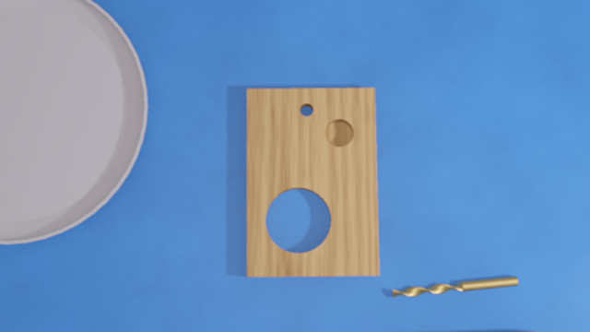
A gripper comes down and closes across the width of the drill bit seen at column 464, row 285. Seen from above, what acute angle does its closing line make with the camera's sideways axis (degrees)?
83
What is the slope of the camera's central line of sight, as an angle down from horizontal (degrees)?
82
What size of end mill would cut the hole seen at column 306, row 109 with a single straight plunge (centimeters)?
0.9
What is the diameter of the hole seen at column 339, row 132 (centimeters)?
1.8
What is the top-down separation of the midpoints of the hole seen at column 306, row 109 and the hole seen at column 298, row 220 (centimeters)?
7.0
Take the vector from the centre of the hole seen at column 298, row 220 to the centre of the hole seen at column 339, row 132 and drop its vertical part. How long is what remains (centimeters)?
6.1
